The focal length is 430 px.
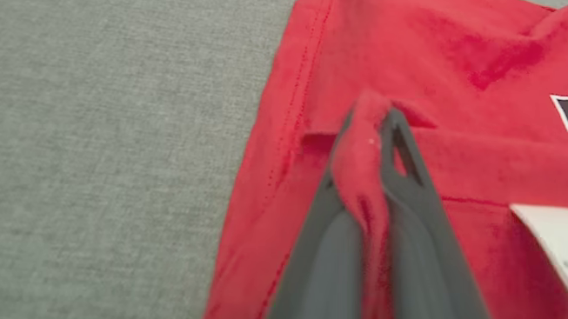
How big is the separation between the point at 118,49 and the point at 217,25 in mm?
42

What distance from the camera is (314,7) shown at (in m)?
0.209

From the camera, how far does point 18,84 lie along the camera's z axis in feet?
0.553

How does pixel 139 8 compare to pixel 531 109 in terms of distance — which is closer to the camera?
pixel 531 109

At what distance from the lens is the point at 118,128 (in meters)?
0.160

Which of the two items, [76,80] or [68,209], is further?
[76,80]

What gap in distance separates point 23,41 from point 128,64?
0.041m

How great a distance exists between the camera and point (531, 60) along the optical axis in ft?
0.641

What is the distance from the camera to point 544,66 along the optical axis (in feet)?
0.643

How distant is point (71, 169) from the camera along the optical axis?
14.9 cm

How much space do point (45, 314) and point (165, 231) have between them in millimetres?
33

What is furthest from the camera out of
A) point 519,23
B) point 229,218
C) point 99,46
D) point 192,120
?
point 519,23

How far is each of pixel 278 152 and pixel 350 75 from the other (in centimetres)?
4.8

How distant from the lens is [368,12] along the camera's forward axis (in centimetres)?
19.7

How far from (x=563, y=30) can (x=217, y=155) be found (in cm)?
20.2

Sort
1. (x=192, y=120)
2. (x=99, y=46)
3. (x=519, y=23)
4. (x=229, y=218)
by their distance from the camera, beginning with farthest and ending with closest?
(x=519, y=23)
(x=99, y=46)
(x=192, y=120)
(x=229, y=218)

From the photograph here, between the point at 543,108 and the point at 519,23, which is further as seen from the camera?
the point at 519,23

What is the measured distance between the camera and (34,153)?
15.2 cm

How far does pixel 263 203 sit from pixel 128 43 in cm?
9.6

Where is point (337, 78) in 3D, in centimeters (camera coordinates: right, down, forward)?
(2.1, -3.3, 17.2)

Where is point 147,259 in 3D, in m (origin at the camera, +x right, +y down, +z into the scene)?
(-0.036, 0.027, 0.134)

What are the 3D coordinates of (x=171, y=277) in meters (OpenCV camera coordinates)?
(-0.029, 0.031, 0.131)

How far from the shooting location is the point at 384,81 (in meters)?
0.169
